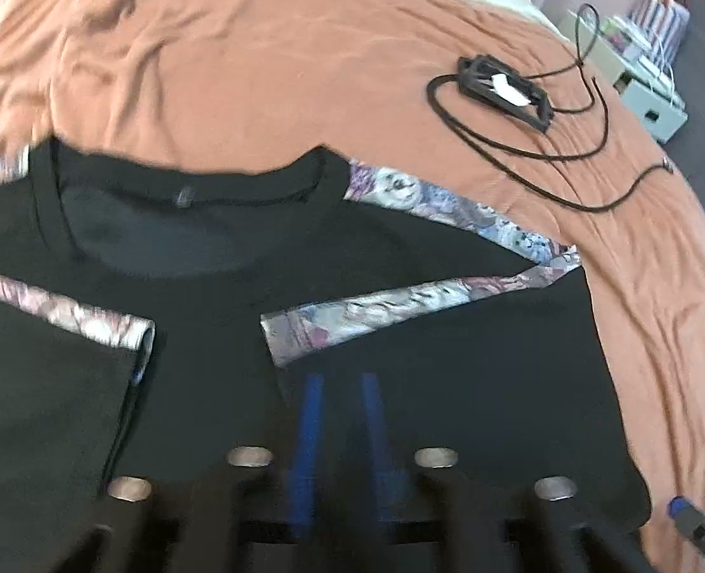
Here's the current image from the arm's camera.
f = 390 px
Checking: how far is the orange blanket at (271, 48) from my camera right now? about 27.8 cm
Relative to the black T-shirt at (221, 283), how far back does the white nightstand at (648, 92) sit? about 62.6 cm
What's the as-the-crow-flies distance from the white nightstand at (648, 92) to the black T-shirt at (221, 283)? about 128.9 cm
What's the camera's distance to the point at (440, 297)? about 21.6 cm
